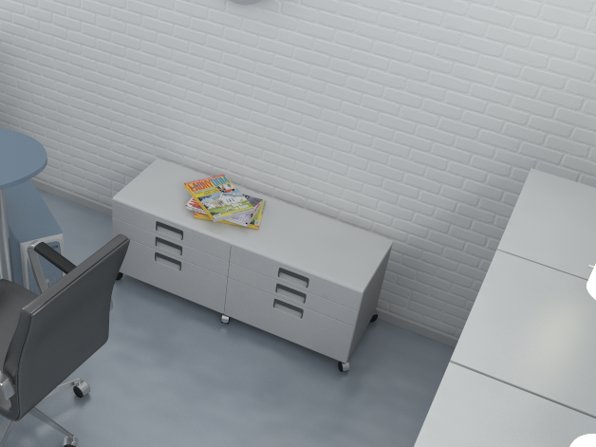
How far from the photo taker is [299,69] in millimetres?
3642

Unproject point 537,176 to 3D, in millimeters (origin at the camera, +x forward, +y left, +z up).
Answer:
(3127, -862, 166)

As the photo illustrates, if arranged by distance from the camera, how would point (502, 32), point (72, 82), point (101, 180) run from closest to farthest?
point (502, 32), point (72, 82), point (101, 180)

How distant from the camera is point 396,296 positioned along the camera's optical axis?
4.06 meters

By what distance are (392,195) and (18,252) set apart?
5.49 feet

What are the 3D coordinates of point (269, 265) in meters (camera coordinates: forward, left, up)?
(3.65, 0.13, -0.18)

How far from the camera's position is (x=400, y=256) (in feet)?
12.9

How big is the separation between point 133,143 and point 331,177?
1.07 meters

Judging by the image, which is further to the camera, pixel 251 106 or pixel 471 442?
pixel 251 106

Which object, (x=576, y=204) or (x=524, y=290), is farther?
(x=576, y=204)

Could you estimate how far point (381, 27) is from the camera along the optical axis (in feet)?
11.2

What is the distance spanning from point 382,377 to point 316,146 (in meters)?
1.08

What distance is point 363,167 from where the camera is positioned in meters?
3.76

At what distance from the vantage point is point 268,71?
3707mm

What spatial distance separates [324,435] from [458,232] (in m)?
1.06

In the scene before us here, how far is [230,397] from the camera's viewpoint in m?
3.58

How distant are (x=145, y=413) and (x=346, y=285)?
1.00 meters

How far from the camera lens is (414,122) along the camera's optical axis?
356 centimetres

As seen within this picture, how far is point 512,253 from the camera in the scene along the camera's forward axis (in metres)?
2.72

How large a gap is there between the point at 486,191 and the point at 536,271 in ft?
3.19

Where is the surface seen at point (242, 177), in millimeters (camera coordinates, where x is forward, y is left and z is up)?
(4059, 269, 219)

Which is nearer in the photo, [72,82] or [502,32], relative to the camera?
[502,32]

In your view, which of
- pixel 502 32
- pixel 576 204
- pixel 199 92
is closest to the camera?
pixel 576 204
